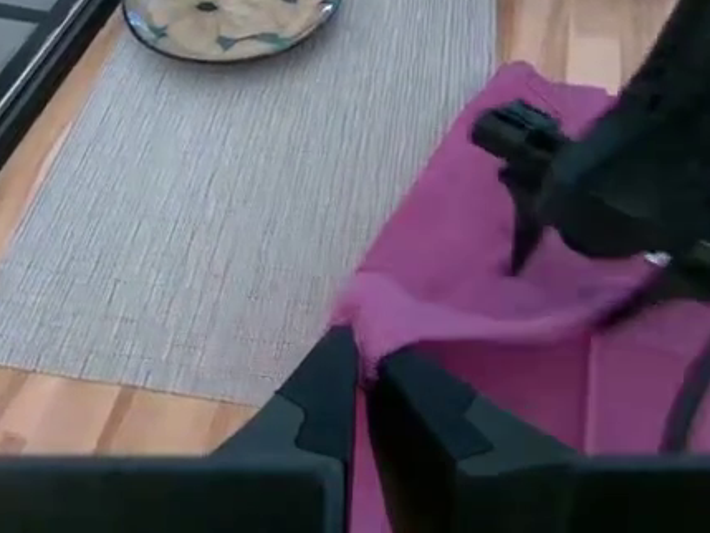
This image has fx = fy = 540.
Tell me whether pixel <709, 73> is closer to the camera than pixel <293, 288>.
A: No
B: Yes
B: Yes
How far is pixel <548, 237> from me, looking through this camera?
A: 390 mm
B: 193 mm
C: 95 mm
A: 390 mm
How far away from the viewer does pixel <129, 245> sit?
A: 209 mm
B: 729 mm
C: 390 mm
C: 390 mm
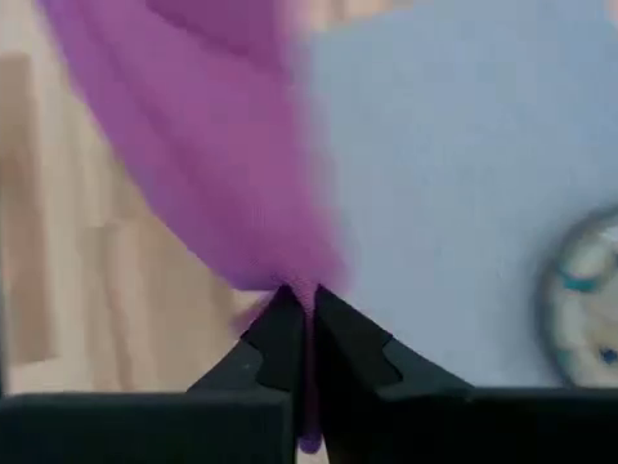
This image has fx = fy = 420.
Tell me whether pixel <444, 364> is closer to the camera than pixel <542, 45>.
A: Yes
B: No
A: Yes
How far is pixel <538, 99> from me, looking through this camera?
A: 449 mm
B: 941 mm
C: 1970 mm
A: 449 mm
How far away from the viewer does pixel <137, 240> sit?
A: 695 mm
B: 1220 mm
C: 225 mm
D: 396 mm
D: 396 mm
